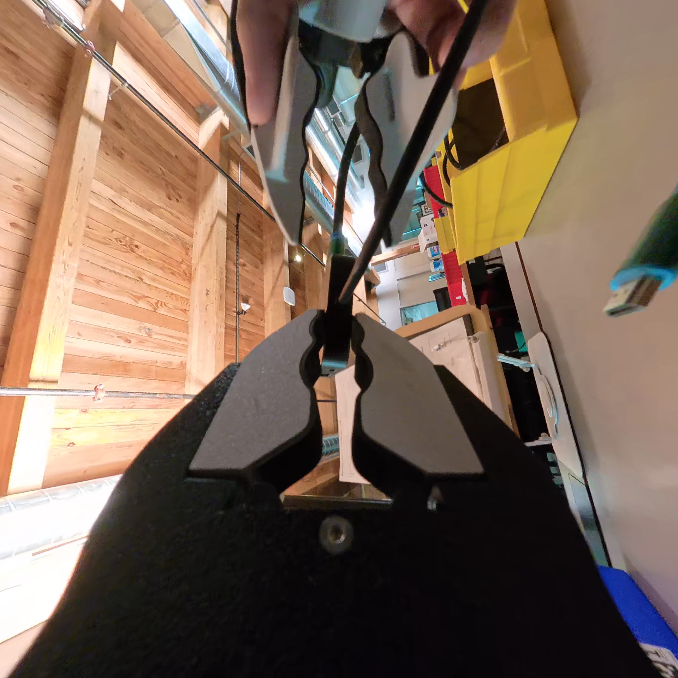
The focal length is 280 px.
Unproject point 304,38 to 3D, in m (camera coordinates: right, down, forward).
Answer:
(-0.016, -0.145, 0.137)

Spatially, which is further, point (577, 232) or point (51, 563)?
point (51, 563)

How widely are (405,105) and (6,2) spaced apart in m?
3.987

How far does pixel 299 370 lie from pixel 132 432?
2.928 meters

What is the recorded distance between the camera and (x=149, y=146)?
9.846 ft

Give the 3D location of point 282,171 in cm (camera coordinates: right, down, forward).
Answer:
(-2.6, -7.8, 13.2)

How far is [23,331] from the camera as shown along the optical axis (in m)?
1.763

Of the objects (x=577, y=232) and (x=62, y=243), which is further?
(x=62, y=243)

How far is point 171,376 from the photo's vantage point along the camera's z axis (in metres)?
2.754

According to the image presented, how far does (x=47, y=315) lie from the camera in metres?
1.721

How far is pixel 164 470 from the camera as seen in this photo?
0.063m

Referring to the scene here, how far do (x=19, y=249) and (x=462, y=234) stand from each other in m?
2.841

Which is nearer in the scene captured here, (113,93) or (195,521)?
(195,521)

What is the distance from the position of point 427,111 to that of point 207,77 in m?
4.085

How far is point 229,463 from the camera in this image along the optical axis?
0.209ft

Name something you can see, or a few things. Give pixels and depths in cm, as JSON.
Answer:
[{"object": "red bin", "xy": [451, 272], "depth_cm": 186.2}, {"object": "loose teal HDMI plug", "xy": [641, 274], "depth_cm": 7.8}, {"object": "thin black HDMI switch", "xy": [339, 283], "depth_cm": 13.3}, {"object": "green-blue collar", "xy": [334, 246], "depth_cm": 15.2}, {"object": "grey table", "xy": [624, 403], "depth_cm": 26.0}]

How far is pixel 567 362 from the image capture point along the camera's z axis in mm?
388

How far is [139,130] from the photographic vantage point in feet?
9.606
